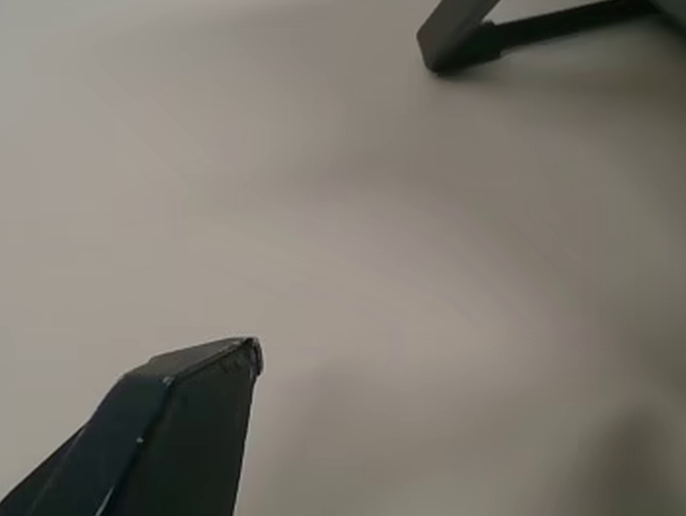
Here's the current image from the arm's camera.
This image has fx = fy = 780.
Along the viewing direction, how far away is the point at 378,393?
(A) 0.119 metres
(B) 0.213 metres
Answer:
A
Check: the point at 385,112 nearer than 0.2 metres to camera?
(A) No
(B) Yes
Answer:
B
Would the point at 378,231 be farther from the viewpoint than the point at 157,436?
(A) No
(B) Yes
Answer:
B
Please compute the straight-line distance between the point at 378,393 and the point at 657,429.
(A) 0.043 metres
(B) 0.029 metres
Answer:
A
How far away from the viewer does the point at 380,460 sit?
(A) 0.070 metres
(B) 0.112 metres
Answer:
B
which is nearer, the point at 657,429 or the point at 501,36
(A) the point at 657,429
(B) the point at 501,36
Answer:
A
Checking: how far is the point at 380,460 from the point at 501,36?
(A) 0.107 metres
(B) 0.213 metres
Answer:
A
